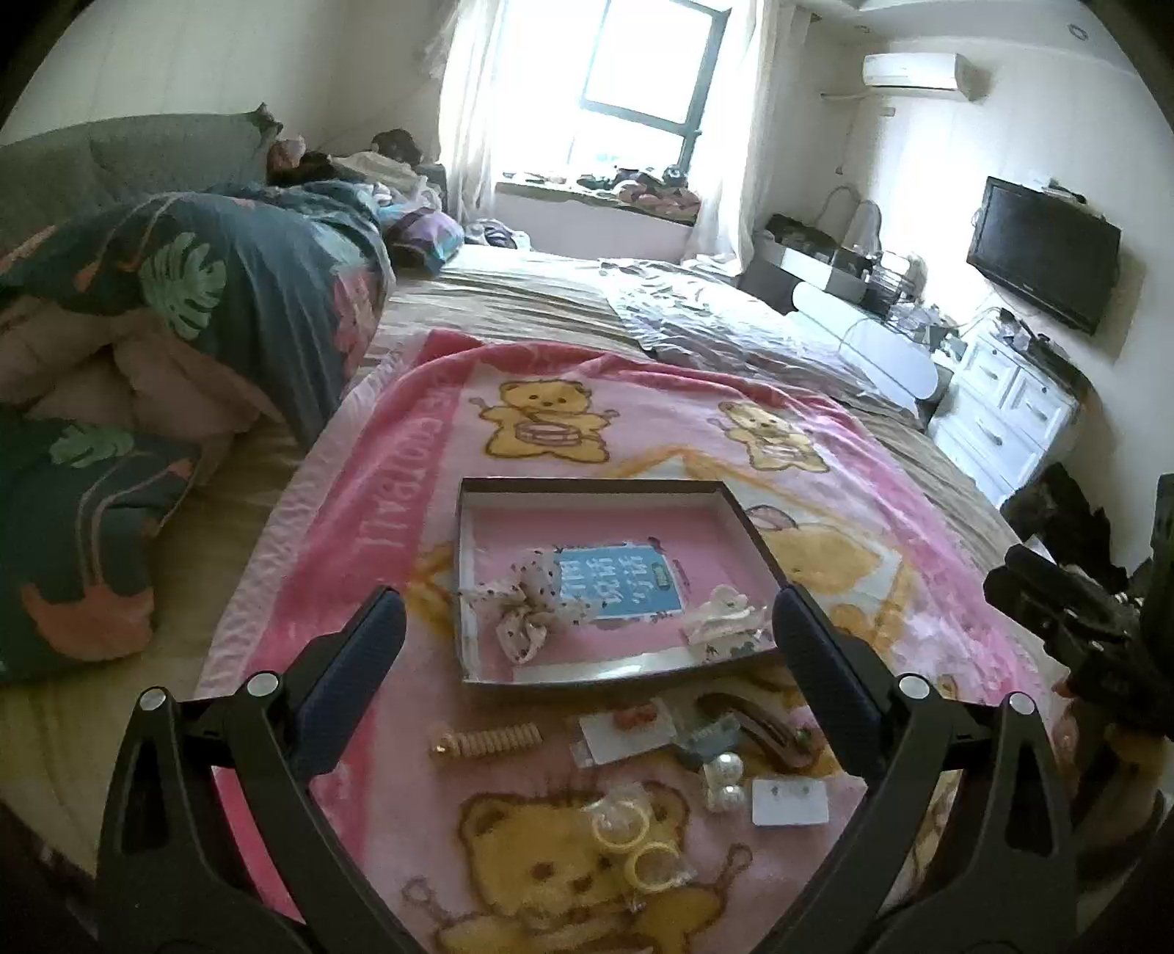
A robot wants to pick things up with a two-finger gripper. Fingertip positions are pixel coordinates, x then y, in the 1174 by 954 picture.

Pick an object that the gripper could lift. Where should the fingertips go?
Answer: [[701, 588], [742, 655]]

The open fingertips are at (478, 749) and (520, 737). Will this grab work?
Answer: No

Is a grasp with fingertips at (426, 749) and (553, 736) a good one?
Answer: Yes

